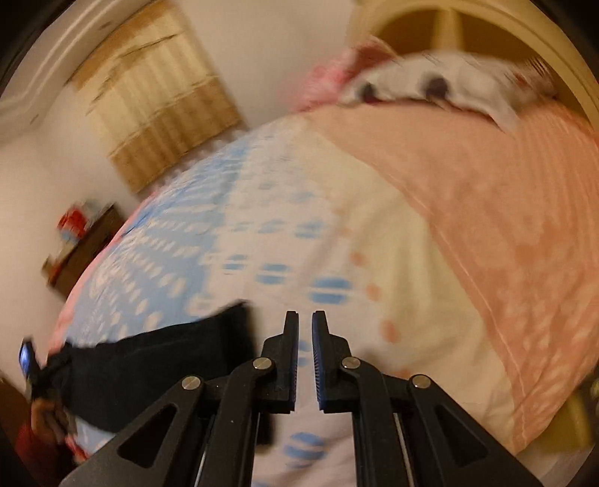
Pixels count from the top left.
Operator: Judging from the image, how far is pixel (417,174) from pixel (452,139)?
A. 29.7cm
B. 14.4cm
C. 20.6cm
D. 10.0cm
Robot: D.
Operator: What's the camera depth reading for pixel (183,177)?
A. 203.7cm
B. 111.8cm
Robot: B.
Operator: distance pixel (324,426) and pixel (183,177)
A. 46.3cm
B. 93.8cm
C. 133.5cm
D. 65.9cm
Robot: C.
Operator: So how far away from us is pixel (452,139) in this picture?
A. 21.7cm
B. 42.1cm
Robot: A.
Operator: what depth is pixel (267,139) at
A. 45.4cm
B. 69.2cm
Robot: B.
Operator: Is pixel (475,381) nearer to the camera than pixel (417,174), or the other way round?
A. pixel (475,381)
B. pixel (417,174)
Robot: A.
